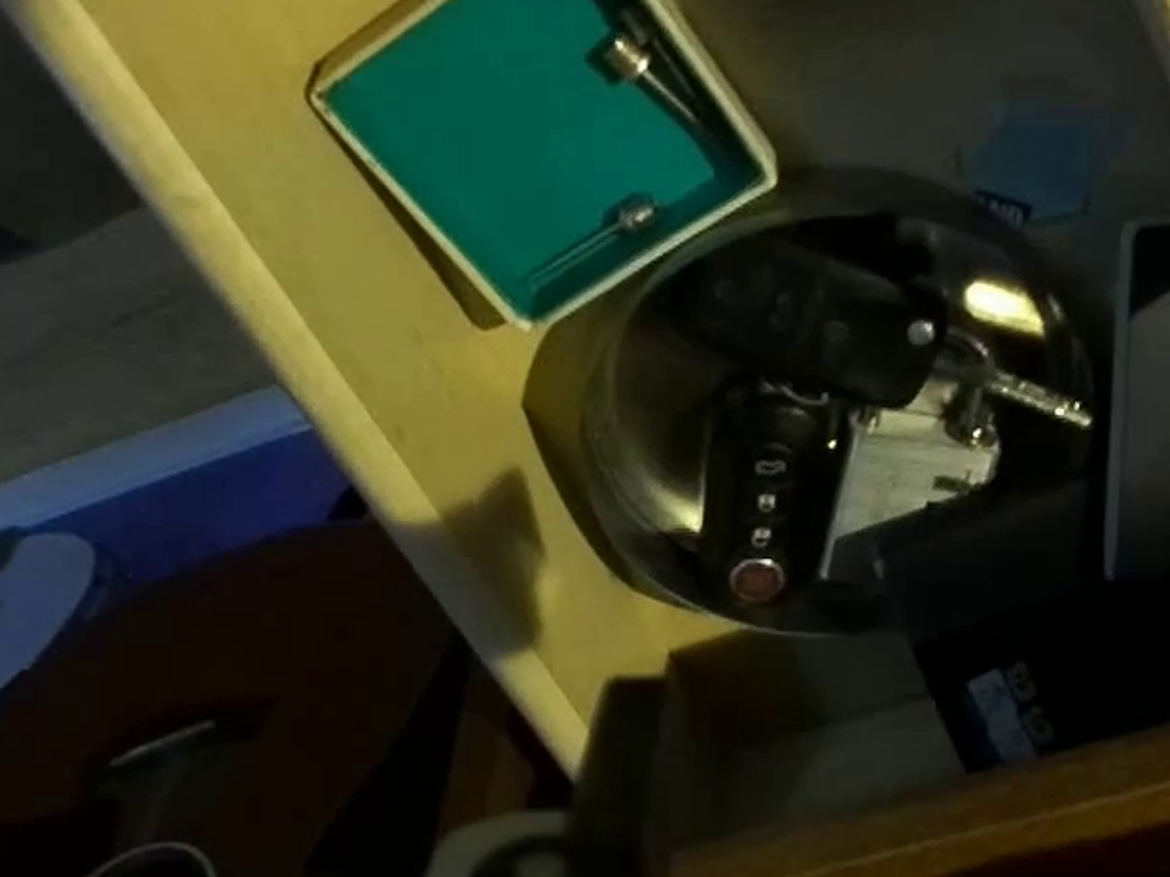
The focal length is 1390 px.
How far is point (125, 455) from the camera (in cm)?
153.8
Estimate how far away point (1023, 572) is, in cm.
35.3
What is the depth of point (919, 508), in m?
0.36
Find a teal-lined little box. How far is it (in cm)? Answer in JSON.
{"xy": [561, 165], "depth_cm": 31.0}
